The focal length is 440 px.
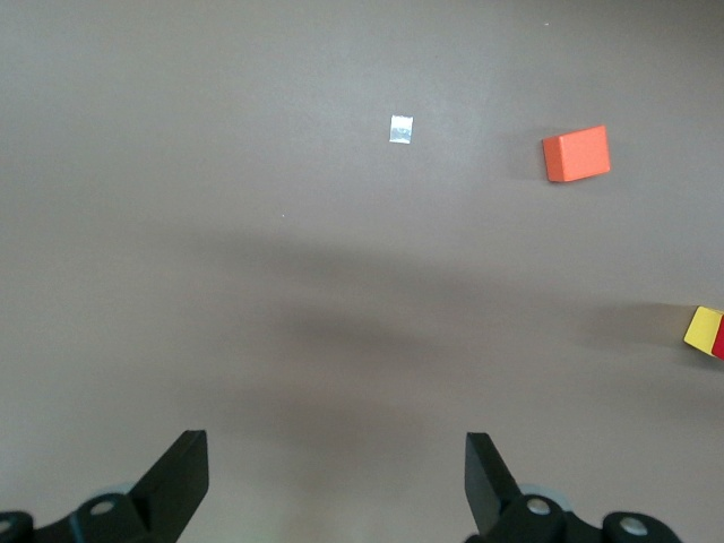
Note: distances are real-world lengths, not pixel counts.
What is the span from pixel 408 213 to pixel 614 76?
274 millimetres

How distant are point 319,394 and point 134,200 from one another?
33.8 centimetres

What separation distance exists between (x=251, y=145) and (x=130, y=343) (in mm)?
306

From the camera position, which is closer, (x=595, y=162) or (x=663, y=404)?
(x=595, y=162)

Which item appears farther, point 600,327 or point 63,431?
point 63,431

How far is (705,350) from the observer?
52.1 cm

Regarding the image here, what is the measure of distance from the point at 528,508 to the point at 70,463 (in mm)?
726

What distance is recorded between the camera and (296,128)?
507mm

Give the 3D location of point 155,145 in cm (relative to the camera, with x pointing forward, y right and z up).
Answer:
(51.5, -24.8, 15.5)

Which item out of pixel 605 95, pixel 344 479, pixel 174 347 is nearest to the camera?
pixel 605 95

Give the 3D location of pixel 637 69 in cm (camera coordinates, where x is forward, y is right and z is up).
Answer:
(48.4, 30.3, 23.0)

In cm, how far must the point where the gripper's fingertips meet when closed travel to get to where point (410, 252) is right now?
39.0

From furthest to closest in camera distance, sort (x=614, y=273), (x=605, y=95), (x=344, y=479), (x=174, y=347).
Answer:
(x=344, y=479), (x=174, y=347), (x=614, y=273), (x=605, y=95)

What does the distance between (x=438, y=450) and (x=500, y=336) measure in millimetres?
183

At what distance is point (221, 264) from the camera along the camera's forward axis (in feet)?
1.79

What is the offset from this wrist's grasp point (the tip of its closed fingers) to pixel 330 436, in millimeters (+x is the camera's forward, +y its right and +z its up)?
(436, -37, -157)

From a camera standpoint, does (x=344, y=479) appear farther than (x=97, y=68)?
Yes

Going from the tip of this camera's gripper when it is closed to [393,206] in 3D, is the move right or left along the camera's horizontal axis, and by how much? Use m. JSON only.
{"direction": "right", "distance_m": 0.043}

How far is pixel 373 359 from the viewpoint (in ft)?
1.88

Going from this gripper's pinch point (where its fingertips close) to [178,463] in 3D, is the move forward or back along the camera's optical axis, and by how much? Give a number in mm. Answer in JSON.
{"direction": "back", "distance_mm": 38}

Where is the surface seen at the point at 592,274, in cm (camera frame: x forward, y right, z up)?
(53.9, 28.0, 0.3)

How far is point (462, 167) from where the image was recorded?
513mm

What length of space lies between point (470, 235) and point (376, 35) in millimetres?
251

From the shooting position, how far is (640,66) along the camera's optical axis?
1.584ft

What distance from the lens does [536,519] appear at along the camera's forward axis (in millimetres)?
99

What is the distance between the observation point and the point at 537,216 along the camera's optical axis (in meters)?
0.52

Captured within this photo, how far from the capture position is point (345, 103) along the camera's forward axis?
499 millimetres
